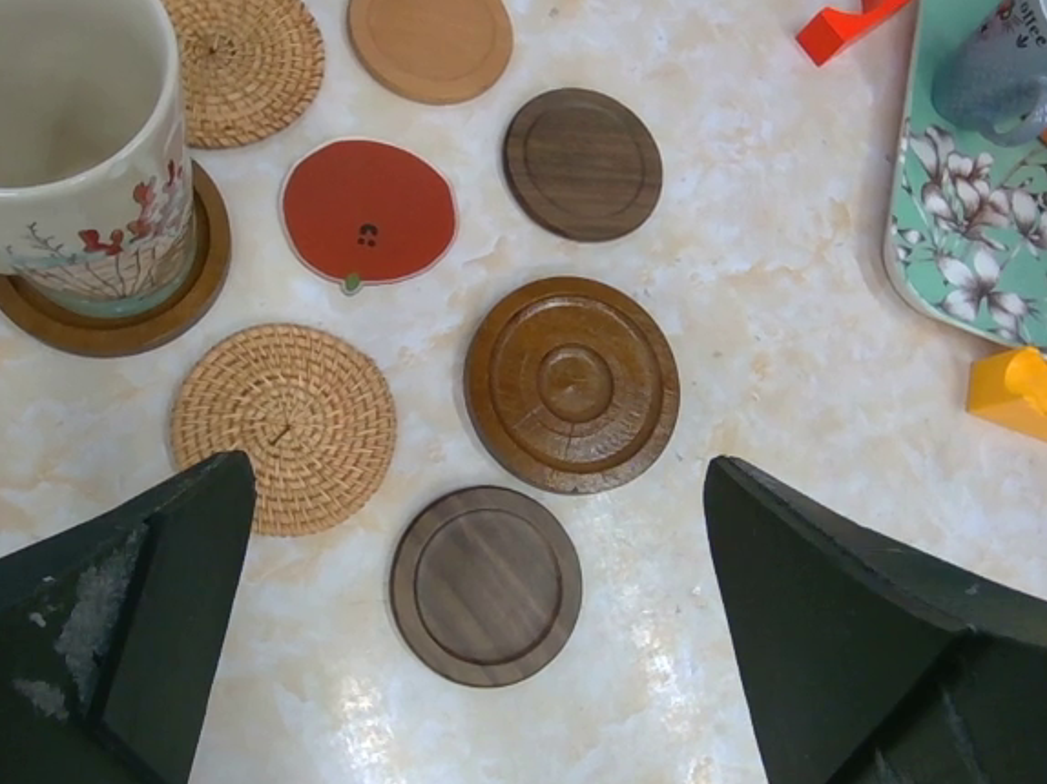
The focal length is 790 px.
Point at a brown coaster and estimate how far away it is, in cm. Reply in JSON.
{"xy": [489, 575], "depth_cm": 36.3}
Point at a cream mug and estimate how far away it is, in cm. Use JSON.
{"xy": [6, 55], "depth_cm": 27.3}
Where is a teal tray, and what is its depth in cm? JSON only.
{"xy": [1026, 228], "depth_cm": 48.3}
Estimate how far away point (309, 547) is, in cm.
35.4
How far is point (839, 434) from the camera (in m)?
0.426
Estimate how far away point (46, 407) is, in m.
0.344
